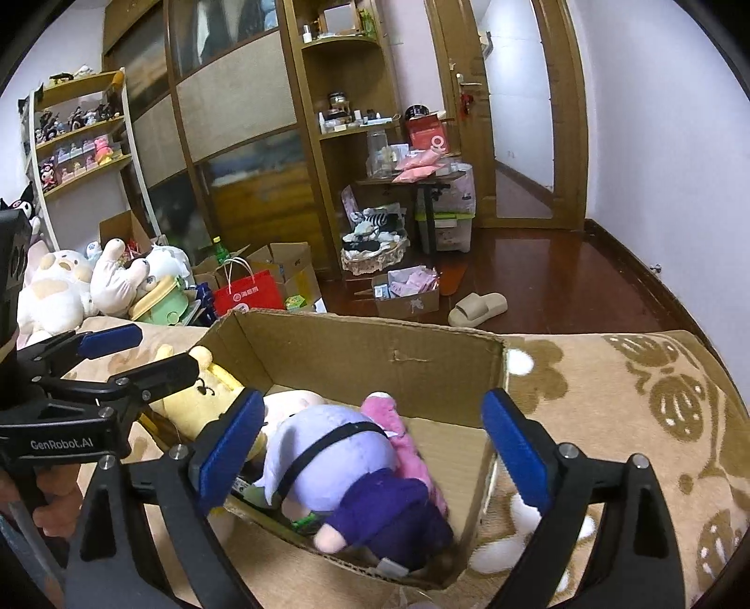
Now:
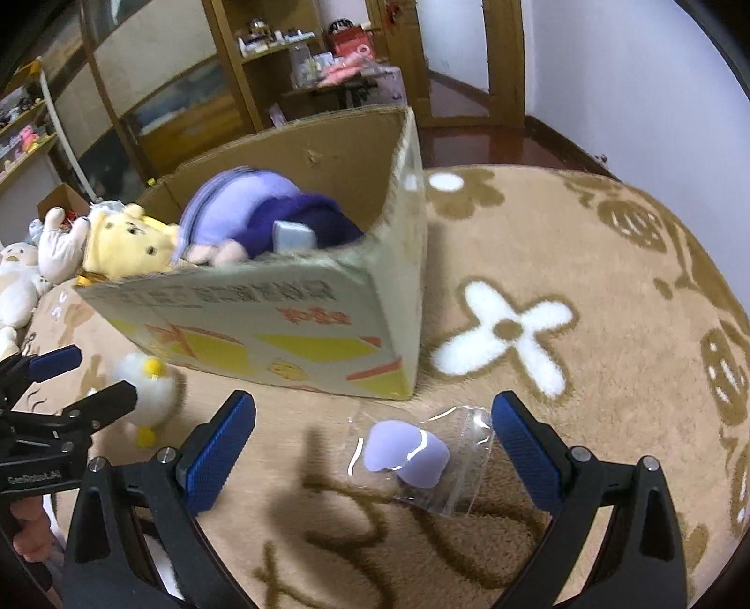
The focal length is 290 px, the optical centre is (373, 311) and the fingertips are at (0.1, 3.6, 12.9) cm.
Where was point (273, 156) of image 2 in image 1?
[353, 340]
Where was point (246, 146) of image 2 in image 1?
[327, 322]
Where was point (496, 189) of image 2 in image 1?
[561, 375]
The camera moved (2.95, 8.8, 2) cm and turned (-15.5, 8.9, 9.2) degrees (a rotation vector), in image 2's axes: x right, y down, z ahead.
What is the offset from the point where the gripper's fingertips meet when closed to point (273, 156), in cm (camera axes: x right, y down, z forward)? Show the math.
Match in image 1: (353, 340)
Lens distortion: too large to triangulate
Estimated depth ~ 18.9 cm
Right of the camera ~ -7.7 cm
Down from the camera ~ -11.8 cm
Offset = (right, down, depth) - fingertips = (-7.7, -11.8, 18.9) - (0.1, 3.6, 12.9) = (-7.8, -15.4, 6.0) cm
Between the fingers? no
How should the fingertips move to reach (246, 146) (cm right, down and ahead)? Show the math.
Match in image 1: (327, 322)
Lens distortion: too large to triangulate
Estimated depth ~ 18.2 cm
Right of the camera ~ -9.9 cm
Down from the camera ~ -12.7 cm
Offset = (right, down, depth) - fingertips = (-9.9, -12.7, 18.2) - (0.1, 3.6, 12.9) = (-10.0, -16.3, 5.3) cm
Between the fingers? no
